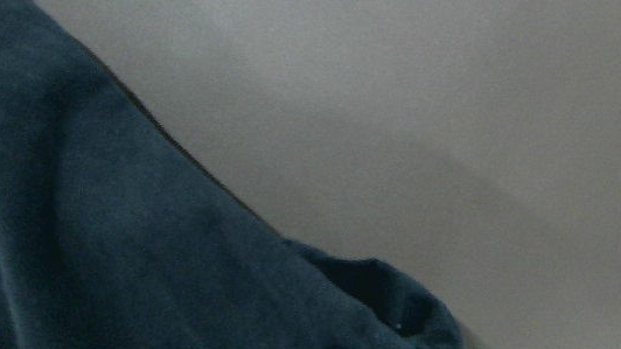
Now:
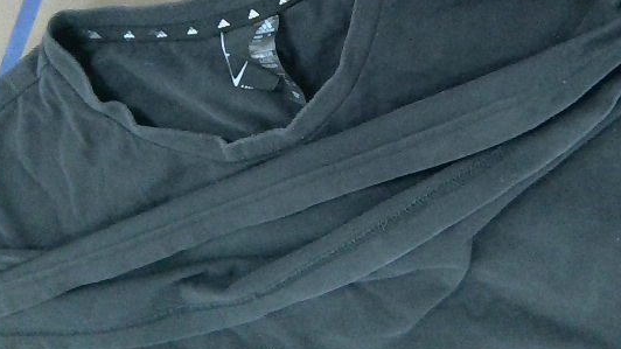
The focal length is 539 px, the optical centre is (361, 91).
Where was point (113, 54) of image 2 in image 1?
out of view
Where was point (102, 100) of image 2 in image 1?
out of view
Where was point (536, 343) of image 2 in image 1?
out of view
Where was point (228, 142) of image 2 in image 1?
out of view
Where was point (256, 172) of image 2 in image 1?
out of view
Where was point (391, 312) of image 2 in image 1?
out of view
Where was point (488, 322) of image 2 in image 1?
out of view
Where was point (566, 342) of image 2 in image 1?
out of view
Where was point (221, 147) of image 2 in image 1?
out of view
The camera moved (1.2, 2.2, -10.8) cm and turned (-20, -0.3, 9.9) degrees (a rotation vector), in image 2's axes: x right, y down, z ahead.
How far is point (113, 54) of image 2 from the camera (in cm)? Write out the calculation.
In image 1: out of view, so can't triangulate
Depth by eye ~ 31.3 cm
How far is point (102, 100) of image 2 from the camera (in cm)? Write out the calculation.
In image 1: out of view, so can't triangulate
Depth by eye ~ 31.9 cm
